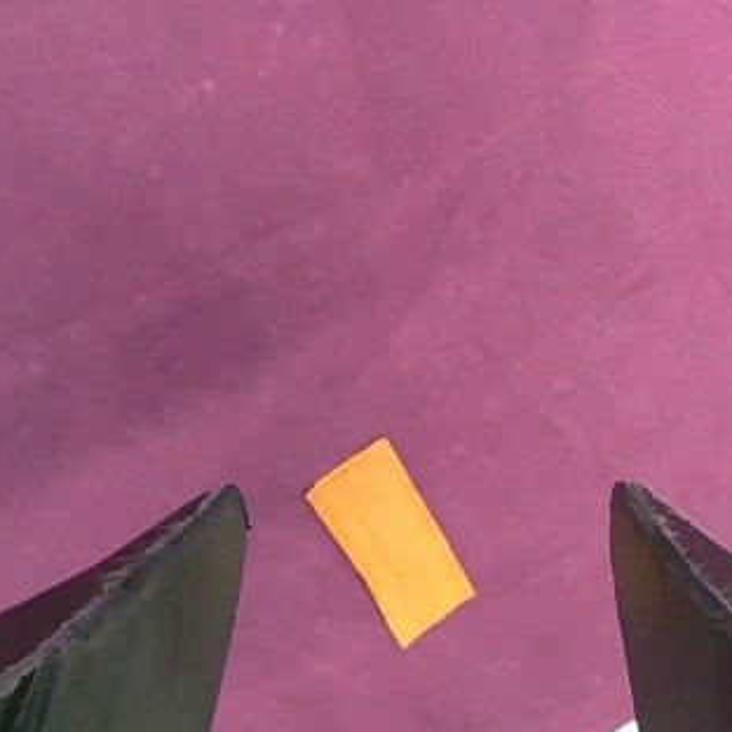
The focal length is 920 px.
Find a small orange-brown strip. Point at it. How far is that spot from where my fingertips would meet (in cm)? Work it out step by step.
Where the fingertips would meet: pixel (429, 496), depth ~ 14.8 cm
Small orange-brown strip: pixel (367, 500), depth ~ 23.0 cm
Forward = object depth - fingertip depth = 23.0 - 14.8 = 8.2 cm
Right of the fingertips ~ -2.0 cm
Down from the fingertips ~ 1.5 cm
Total distance = sqrt(forward**2 + right**2 + down**2) = sqrt(8.2**2 + (-2.0)**2 + 1.5**2) = 8.6 cm
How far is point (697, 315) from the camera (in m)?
0.257
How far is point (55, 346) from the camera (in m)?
0.186
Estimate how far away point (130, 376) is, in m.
0.195
